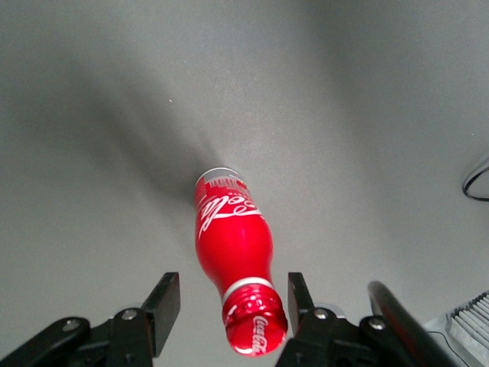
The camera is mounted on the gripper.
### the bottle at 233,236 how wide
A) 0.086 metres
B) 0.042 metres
B

